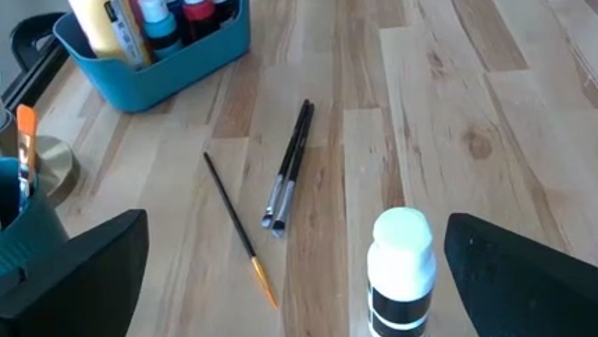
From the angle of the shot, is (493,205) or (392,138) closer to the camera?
(493,205)

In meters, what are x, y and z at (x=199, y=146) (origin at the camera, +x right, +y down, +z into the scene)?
(-0.096, -0.021, 0.425)

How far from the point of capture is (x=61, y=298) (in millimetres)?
66

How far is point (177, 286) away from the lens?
0.32 m

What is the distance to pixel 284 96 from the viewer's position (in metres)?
0.46

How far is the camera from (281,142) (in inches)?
16.37

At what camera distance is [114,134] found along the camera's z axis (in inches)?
17.91

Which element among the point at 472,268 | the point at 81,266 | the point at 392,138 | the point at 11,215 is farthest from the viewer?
the point at 392,138

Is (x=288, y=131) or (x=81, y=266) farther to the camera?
(x=288, y=131)

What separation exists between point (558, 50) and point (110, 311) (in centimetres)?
49.5

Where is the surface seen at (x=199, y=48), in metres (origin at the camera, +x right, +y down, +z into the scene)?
(-0.106, -0.128, 0.469)

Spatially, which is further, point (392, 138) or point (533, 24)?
point (533, 24)

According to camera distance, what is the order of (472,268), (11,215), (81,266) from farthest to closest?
(11,215), (472,268), (81,266)

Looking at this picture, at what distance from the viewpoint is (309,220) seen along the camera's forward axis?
34.9cm

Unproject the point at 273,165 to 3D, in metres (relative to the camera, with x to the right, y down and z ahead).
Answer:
(-0.024, -0.003, 0.396)

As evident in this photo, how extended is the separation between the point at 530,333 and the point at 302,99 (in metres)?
0.39

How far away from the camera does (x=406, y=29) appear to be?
1.718ft

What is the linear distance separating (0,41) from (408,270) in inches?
125.15

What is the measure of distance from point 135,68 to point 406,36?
0.975 ft

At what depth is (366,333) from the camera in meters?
0.28

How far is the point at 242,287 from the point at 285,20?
37.9cm

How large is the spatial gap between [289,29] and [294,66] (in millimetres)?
80

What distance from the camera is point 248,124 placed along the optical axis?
0.44m
